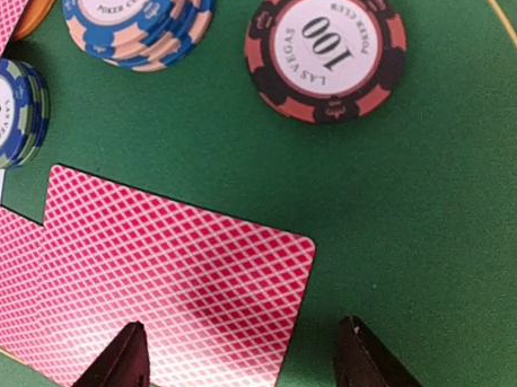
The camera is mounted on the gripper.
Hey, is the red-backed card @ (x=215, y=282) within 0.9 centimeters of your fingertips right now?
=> Nope.
